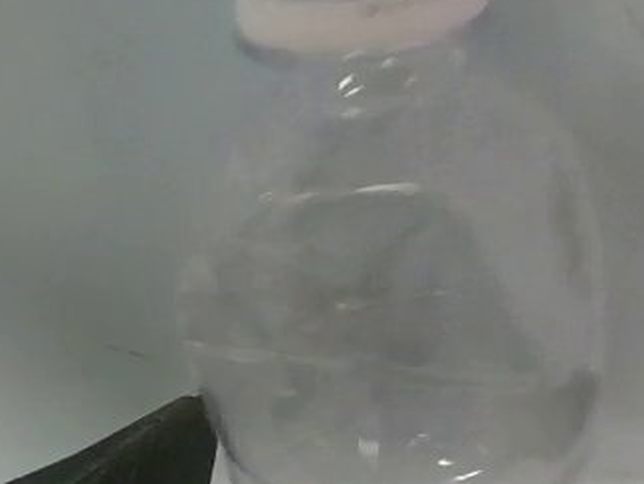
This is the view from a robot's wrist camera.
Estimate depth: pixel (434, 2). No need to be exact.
I'd estimate 5 in.

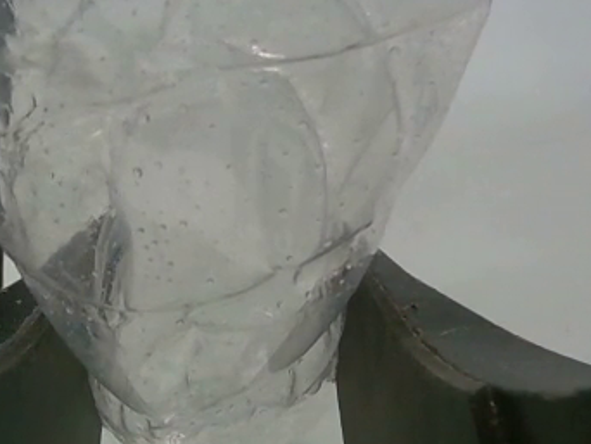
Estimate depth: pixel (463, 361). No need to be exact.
I'd estimate 3 in.

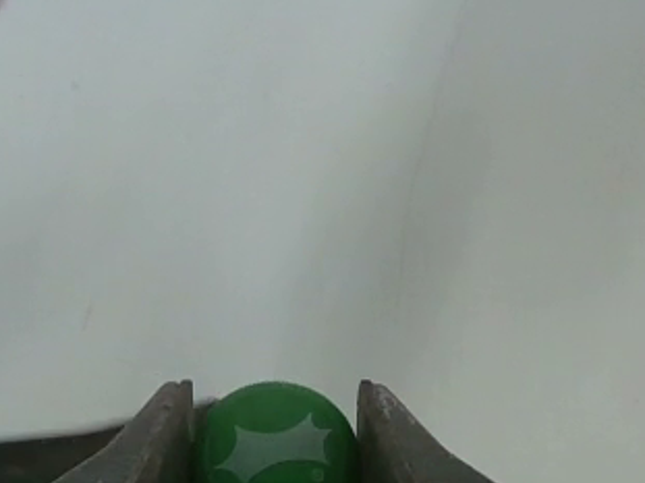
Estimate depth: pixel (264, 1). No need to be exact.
I'd estimate 25 in.

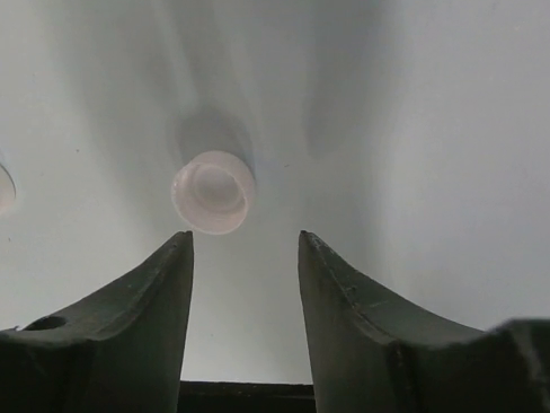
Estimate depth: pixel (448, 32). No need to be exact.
I'd estimate 5 in.

